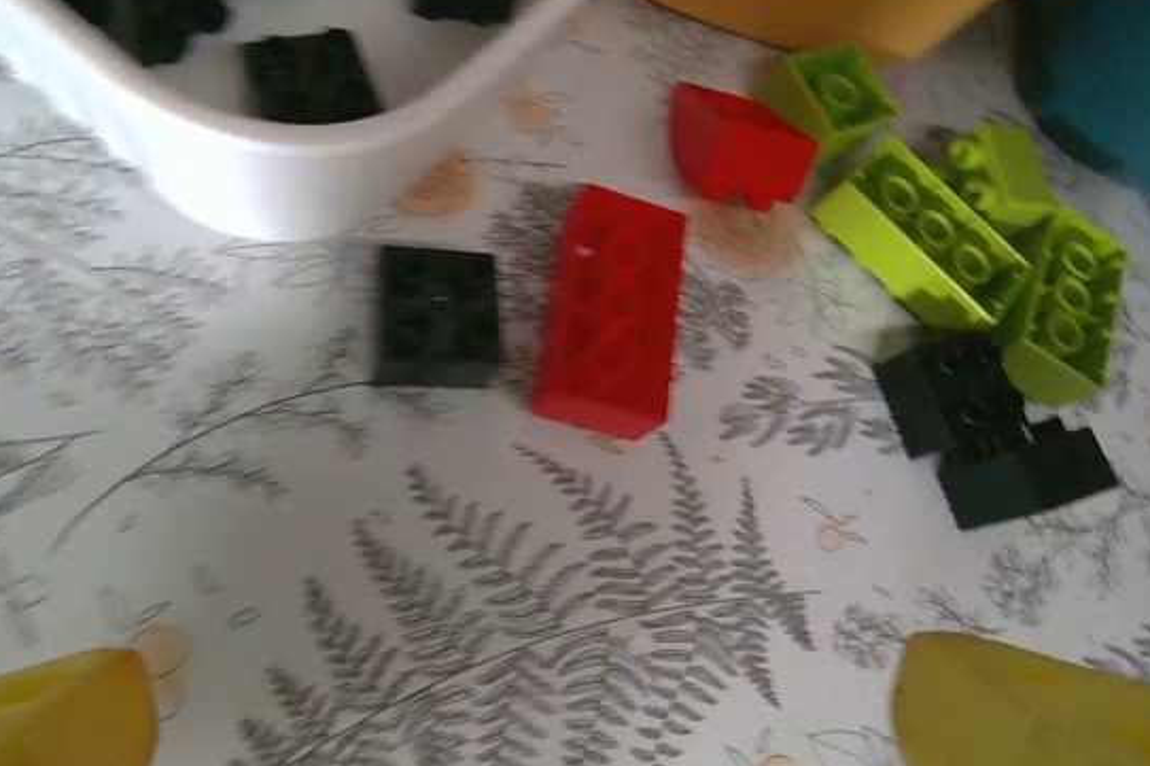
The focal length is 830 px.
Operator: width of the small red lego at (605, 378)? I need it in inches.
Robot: Approx. 1.3 in.
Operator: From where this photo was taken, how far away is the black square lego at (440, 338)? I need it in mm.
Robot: Approx. 205 mm.
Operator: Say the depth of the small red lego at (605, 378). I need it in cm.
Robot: Approx. 21.1 cm.
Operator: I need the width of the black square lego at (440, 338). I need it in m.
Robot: Approx. 0.030 m.
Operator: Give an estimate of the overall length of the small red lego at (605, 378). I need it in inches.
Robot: Approx. 2.6 in.
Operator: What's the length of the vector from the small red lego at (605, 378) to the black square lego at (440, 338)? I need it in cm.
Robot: Approx. 4.3 cm.
